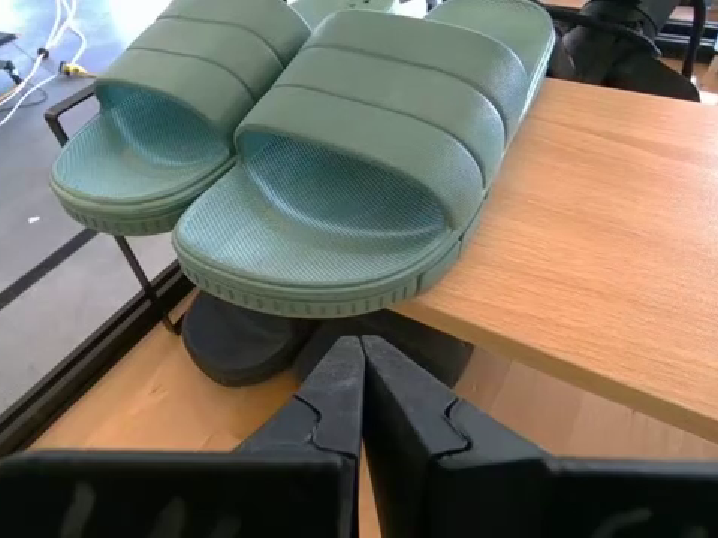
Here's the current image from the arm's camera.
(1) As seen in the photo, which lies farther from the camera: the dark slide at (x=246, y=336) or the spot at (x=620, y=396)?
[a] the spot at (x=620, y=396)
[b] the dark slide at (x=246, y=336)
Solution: [b] the dark slide at (x=246, y=336)
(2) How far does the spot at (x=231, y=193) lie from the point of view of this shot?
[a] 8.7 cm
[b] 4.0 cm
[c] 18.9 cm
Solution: [c] 18.9 cm
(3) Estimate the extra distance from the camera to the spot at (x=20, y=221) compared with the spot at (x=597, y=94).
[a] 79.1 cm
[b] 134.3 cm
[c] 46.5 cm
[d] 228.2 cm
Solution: [b] 134.3 cm
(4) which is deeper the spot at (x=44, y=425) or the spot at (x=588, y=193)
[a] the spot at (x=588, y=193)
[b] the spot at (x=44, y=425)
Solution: [b] the spot at (x=44, y=425)
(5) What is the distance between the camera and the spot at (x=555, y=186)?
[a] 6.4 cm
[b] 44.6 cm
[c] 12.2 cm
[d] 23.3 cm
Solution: [d] 23.3 cm
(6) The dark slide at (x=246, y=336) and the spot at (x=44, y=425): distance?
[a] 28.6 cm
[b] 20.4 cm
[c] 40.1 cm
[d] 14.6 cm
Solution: [d] 14.6 cm
